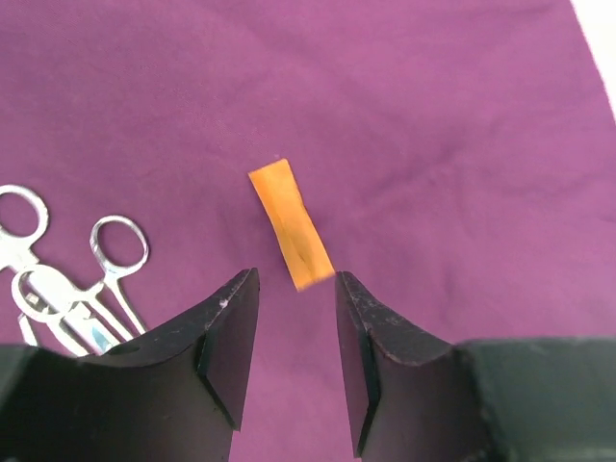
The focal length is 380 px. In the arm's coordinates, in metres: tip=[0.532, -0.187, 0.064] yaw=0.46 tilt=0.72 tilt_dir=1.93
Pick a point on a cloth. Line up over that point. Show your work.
Cloth: at (444, 130)
Where the gripper would land: (292, 258)
Error right in the picture ≈ 0.072 m
Error up in the picture ≈ 0.060 m
Picture right, in the arm's axes = (cos(yaw), sin(yaw)) = (cos(0.46), sin(0.46)) = (0.896, 0.444)
Picture up, in the arm's axes = (-sin(yaw), cos(yaw)) = (-0.444, 0.896)
Move = error right × picture right + error up × picture up = 0.072 × (0.896, 0.444) + 0.060 × (-0.444, 0.896) = (0.038, 0.086) m
Goal = tip + move = (0.532, -0.187) + (0.038, 0.086) = (0.570, -0.101) m
Distance to move = √(0.038² + 0.086²) = 0.094 m
Already lined up (within 0.02 m)? 0.094 ≥ 0.02, so no
